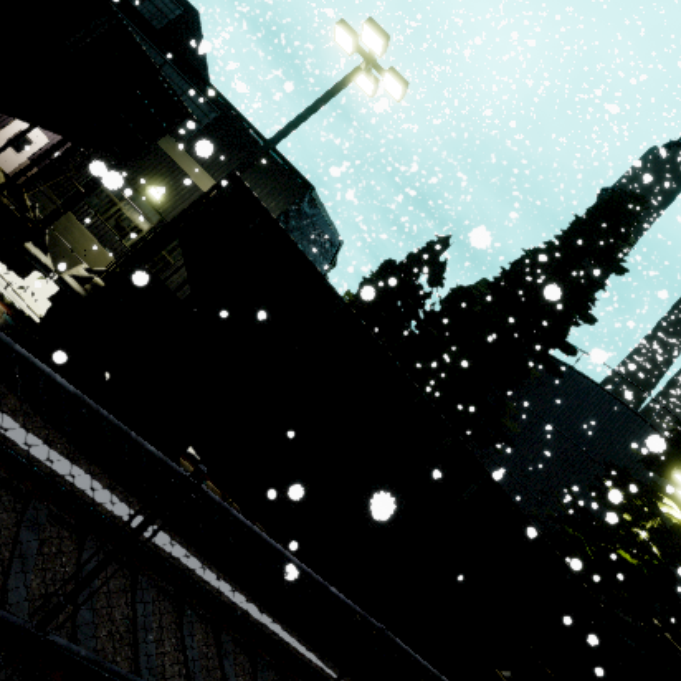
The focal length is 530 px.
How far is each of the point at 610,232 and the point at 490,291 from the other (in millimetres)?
5865

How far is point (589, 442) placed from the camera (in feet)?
81.5

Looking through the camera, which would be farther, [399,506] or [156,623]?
[399,506]

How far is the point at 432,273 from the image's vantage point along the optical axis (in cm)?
1876

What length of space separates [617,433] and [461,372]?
8.21 metres

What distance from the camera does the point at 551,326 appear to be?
22.5 metres

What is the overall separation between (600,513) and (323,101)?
21.3 meters

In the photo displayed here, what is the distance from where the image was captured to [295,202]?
17.2 m

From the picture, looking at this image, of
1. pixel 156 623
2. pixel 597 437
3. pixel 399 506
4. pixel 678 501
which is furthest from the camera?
pixel 597 437

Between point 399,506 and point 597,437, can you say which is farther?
point 597,437

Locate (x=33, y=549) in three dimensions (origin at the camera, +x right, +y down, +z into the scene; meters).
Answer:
(-2.83, 1.90, 5.24)

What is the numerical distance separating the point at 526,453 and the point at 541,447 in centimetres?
76

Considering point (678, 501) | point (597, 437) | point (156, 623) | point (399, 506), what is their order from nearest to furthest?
point (156, 623), point (399, 506), point (678, 501), point (597, 437)

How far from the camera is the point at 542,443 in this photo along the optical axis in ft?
83.3

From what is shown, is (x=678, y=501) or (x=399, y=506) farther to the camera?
(x=678, y=501)

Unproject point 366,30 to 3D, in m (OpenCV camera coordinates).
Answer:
(0.63, -7.42, 11.86)

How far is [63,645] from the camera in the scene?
3022 millimetres

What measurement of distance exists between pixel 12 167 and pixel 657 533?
87.8 feet

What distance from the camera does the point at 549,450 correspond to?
25.2 metres

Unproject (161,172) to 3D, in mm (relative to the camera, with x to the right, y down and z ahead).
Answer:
(-5807, -5548, 16898)

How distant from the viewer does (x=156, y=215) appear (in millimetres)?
16900

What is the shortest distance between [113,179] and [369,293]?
4.44 meters

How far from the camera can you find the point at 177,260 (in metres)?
16.7
